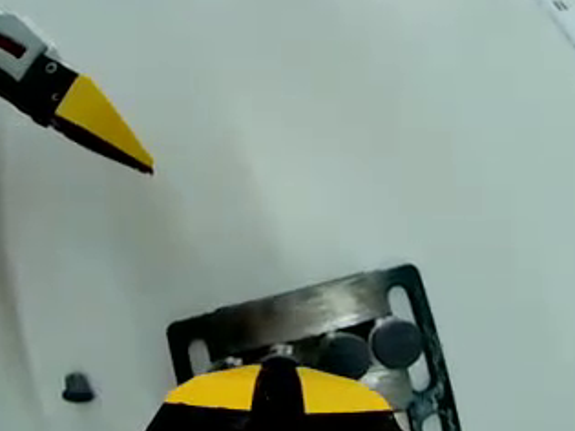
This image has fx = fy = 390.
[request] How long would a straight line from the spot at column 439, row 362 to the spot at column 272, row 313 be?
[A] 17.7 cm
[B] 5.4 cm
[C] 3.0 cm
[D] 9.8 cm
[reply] D
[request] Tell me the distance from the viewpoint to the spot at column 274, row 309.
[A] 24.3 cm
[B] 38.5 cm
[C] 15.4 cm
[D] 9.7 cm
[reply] C
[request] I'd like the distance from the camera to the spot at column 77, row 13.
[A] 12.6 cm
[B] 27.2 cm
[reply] B
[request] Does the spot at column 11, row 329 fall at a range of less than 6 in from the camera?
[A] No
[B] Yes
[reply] A
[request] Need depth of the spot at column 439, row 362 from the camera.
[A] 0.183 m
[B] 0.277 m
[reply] A
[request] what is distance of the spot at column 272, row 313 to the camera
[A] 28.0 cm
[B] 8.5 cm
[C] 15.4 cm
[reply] C
